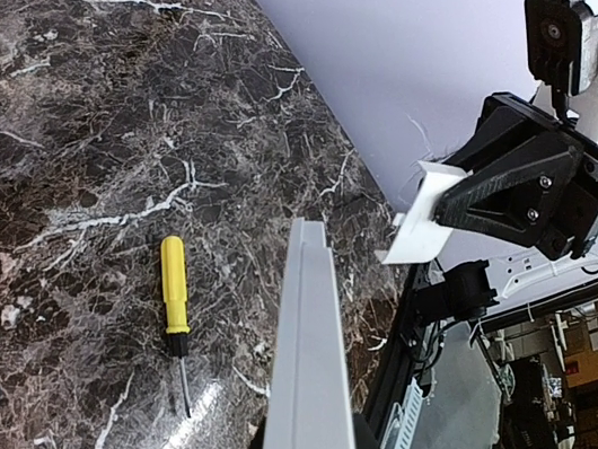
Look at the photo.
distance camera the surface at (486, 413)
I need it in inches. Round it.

30 in

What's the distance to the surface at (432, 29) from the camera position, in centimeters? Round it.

61 cm

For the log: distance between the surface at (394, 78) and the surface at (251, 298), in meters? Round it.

0.52 m

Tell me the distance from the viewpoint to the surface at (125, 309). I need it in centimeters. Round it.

27 cm

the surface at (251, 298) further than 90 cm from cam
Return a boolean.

False

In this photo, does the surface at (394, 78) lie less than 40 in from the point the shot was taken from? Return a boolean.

True

